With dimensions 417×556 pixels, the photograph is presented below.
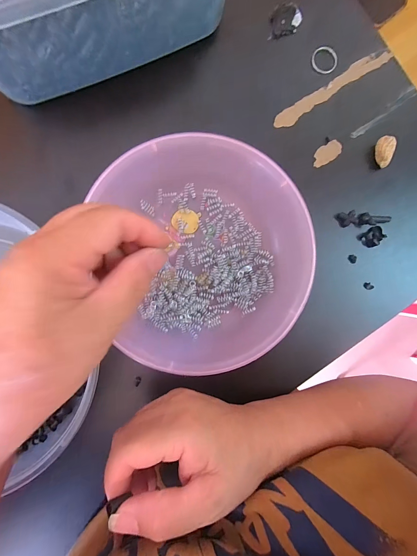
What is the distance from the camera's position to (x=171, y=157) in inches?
8.84

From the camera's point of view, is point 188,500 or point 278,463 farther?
point 278,463

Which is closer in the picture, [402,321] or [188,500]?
[188,500]

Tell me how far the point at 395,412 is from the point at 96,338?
0.274m

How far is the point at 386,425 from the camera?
0.232 m

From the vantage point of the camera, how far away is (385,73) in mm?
261

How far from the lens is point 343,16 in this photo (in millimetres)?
258

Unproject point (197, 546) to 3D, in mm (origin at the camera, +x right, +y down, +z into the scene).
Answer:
(-7, 167, 164)

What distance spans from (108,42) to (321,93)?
196mm

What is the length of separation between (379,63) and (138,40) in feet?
0.756

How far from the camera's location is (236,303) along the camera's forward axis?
24.3cm

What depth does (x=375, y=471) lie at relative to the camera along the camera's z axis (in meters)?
0.177

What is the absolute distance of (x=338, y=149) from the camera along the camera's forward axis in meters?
0.257

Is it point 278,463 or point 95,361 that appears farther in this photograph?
point 278,463

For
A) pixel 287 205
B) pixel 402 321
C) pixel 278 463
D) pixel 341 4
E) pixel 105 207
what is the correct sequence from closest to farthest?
pixel 105 207, pixel 278 463, pixel 287 205, pixel 341 4, pixel 402 321

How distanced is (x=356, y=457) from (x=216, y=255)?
0.613ft

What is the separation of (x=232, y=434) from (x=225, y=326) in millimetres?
90

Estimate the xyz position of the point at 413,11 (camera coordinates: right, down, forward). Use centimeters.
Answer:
(35.7, -46.4, 45.9)

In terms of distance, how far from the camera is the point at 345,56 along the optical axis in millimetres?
257

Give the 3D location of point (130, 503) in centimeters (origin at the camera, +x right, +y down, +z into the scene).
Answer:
(-4.5, 13.0, 15.3)

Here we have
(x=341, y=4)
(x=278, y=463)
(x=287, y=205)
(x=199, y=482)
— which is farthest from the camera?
(x=341, y=4)

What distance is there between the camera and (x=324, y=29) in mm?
256

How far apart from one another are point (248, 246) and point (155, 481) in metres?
0.201
